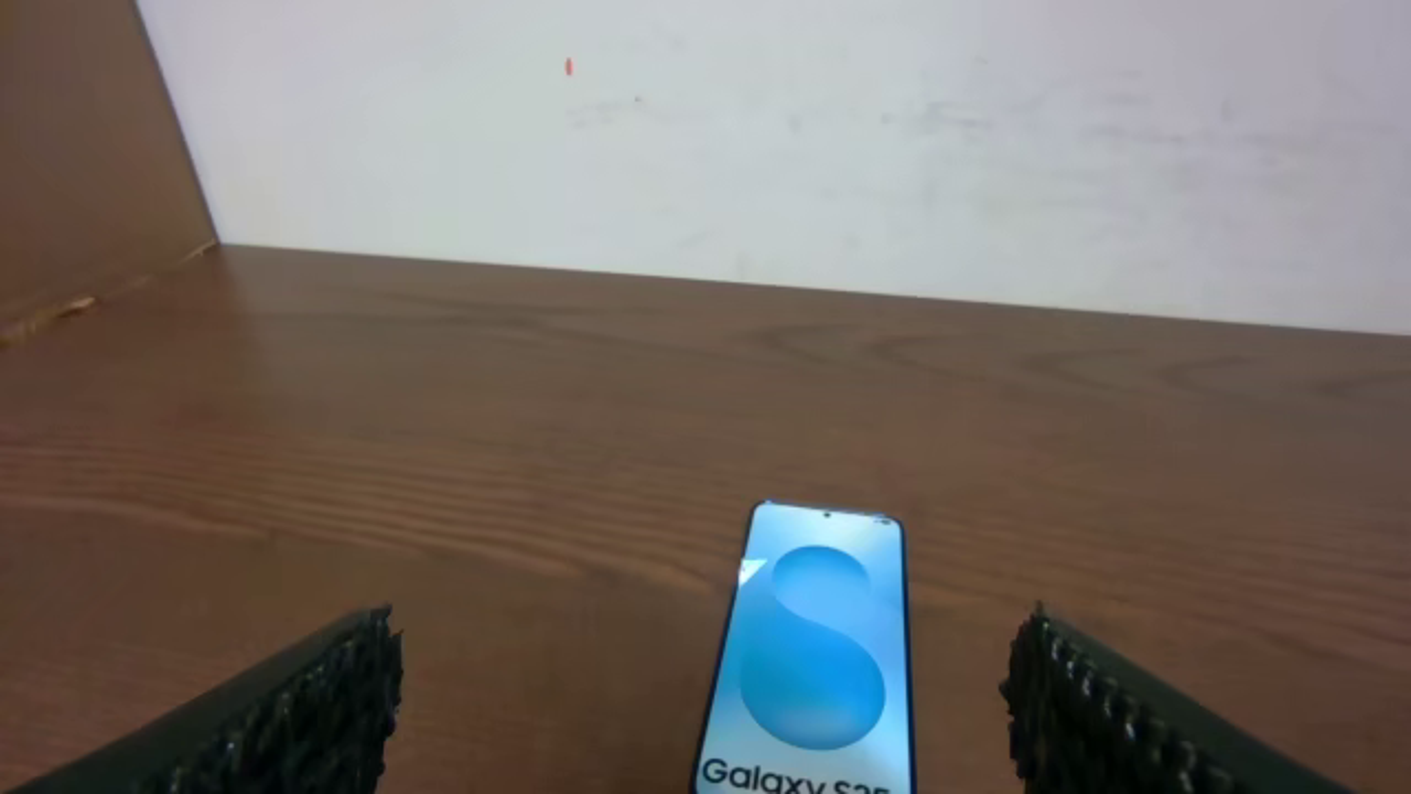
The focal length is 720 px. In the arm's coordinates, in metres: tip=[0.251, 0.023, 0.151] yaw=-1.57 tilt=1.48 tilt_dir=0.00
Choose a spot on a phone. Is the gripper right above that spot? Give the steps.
Phone: pixel (805, 735)
Where the gripper would land: below the image
Error right in the image ≈ 0.040 m
Error up in the image ≈ 0.091 m
Image right, in the arm's axes = (cos(yaw), sin(yaw)) = (cos(-1.57), sin(-1.57)) = (0.001, -1.000)
Image up, in the arm's axes = (-sin(yaw), cos(yaw)) = (1.000, 0.001)
Move = error right · image right + error up · image up = 0.040 · (0.001, -1.000) + 0.091 · (1.000, 0.001) = (0.091, -0.040) m
Goal = tip + move = (0.251, 0.023) + (0.091, -0.040) = (0.342, -0.017) m
Length of the move = √(0.091² + (-0.040)²) = 0.099 m
Lined up (within 0.02 m)? 0.099 ≥ 0.02, so no
